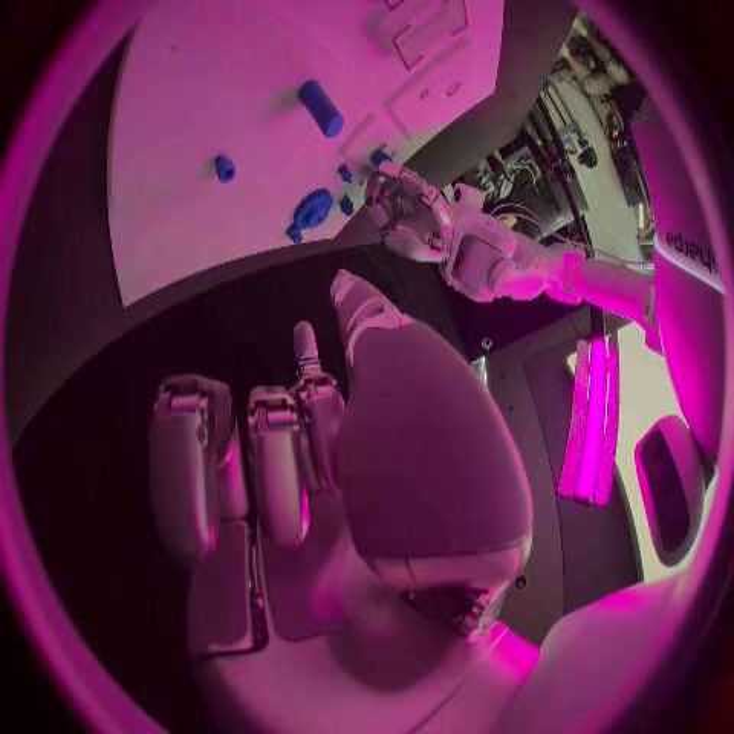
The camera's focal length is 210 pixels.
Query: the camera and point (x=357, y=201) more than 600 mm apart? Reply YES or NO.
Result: NO
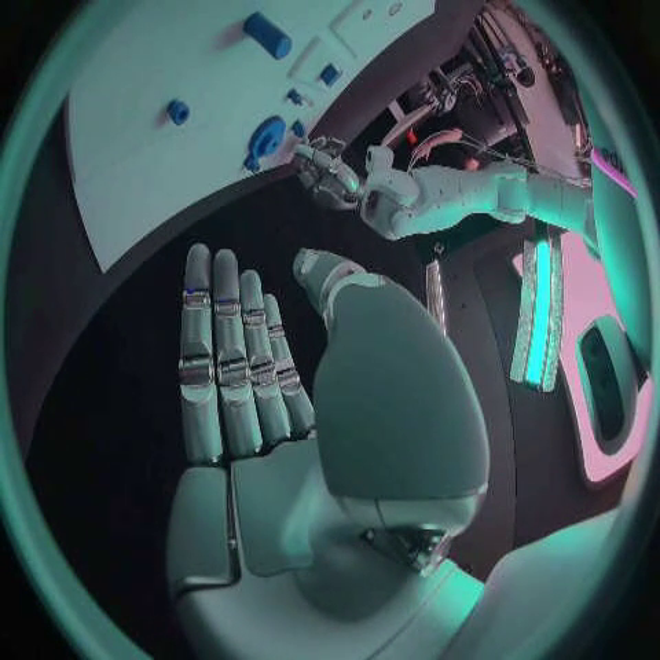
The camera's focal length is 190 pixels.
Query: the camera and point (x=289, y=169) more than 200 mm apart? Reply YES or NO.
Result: YES
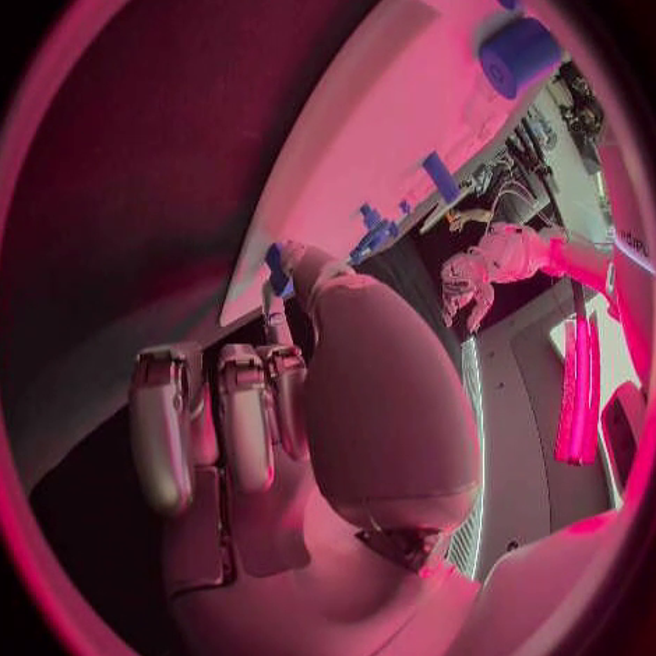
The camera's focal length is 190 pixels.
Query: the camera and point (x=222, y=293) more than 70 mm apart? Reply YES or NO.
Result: YES
